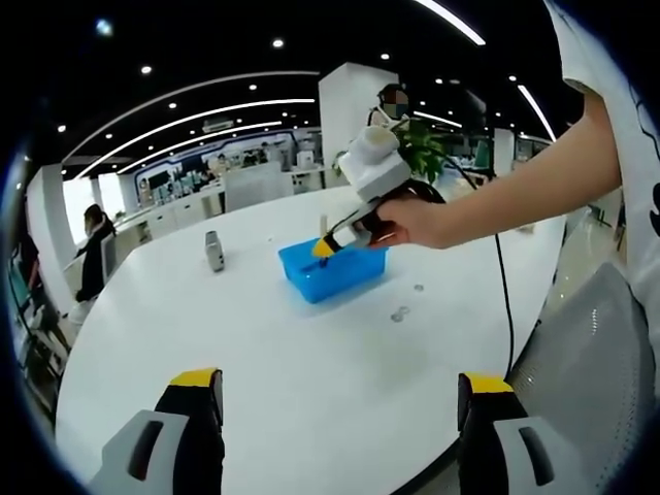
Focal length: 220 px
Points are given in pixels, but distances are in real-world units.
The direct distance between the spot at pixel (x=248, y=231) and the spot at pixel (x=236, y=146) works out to 448.8cm.
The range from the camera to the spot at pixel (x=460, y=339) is 24.7cm.
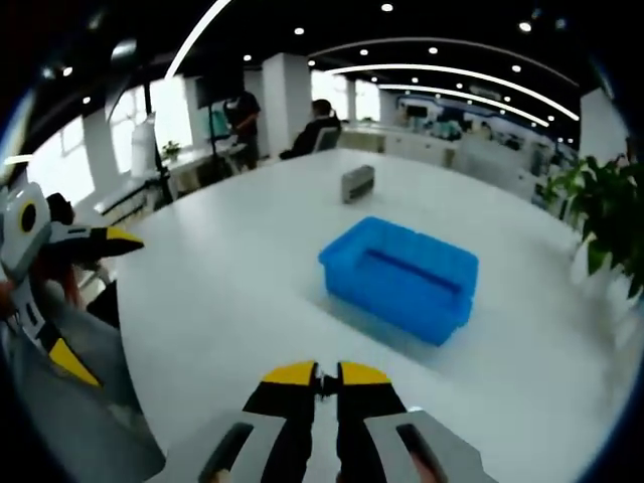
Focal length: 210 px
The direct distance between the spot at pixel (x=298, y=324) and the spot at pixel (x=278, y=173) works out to 63.6cm.
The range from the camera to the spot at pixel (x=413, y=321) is 19.3cm.
